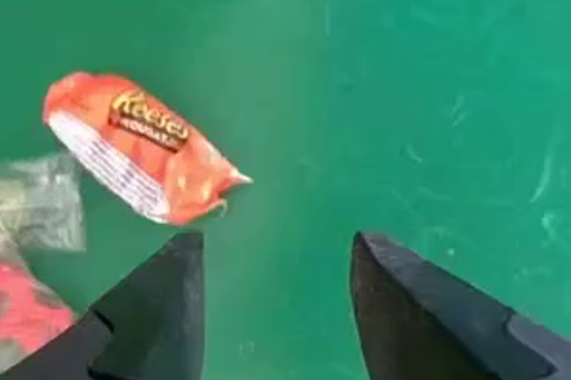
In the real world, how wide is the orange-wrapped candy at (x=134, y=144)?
Just about 1.4 inches.
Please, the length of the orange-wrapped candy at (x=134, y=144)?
3.0 inches end to end.
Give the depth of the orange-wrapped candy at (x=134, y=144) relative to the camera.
The camera is 8.9 inches from the orange-wrapped candy at (x=134, y=144).
